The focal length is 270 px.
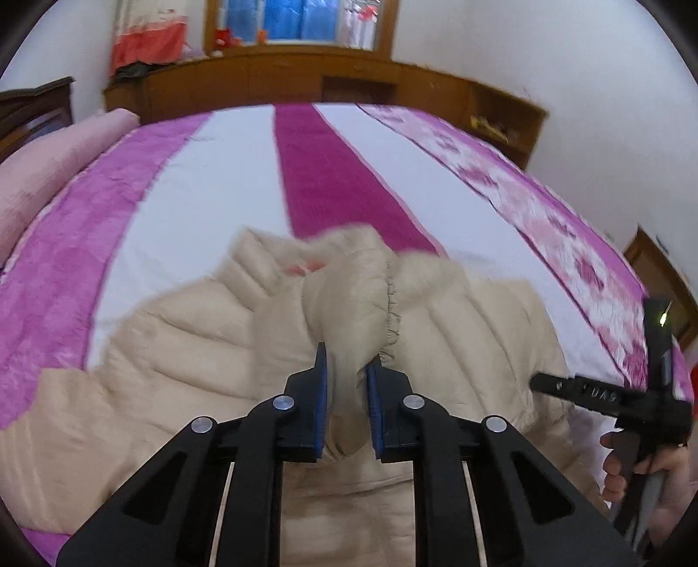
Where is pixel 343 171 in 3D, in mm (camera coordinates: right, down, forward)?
(-6, -228, 506)

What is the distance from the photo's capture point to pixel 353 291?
13.7 cm

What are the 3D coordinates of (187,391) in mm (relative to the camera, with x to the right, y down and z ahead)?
(-134, 89, 186)

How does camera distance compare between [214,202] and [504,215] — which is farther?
[504,215]

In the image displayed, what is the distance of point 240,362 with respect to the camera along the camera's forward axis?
0.212 m

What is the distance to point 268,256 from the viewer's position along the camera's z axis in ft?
0.917

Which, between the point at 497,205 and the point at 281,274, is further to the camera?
the point at 497,205

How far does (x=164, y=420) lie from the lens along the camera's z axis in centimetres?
16.0

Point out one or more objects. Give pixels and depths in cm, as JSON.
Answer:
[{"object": "plush bedspread", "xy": [210, 183], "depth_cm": 44.2}, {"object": "beige puffer jacket", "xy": [175, 349], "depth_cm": 20.5}, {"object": "wooden headboard", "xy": [279, 79], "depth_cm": 141.0}]

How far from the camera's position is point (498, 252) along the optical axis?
0.375m

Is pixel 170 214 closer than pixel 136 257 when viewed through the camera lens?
No

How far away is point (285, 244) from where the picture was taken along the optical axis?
299mm

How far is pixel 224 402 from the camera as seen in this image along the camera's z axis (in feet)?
0.613

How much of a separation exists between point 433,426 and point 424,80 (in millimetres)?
2228

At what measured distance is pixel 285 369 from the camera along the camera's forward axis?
159 mm

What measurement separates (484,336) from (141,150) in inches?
40.50

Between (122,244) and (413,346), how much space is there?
433 millimetres

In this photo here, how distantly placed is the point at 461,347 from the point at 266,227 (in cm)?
29.2
